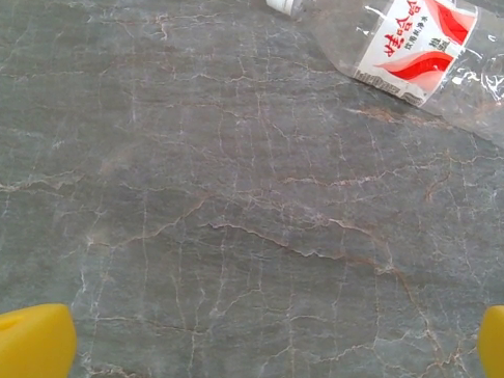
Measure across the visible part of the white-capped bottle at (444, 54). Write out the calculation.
Real span ≈ 6.4 cm
Endpoints: (421, 107), (468, 3)
Span in pixels = √((468 - 421)² + (107 - 3)²) = 114 px
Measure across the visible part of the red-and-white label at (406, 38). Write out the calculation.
Real span ≈ 4.6 cm
Endpoints: (379, 25), (453, 61)
Span in pixels = √((453 - 379)² + (61 - 25)²) = 82 px
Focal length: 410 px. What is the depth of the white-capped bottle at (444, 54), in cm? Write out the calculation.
Depth = focal length · real span / span in pixels = 410 · 6.4 / 114 = 23.0 cm
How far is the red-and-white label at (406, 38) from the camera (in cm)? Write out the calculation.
Depth = focal length · real span / span in pixels = 410 · 4.6 / 82 = 23.0 cm
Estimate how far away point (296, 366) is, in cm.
18.8
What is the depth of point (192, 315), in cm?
19.0
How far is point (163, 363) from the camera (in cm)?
17.9
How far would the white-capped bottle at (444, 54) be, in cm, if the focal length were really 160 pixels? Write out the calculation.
Depth = focal length · real span / span in pixels = 160 · 6.4 / 114 = 9.0 cm
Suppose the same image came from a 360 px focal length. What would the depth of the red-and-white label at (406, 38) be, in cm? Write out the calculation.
Depth = focal length · real span / span in pixels = 360 · 4.6 / 82 = 20.2 cm
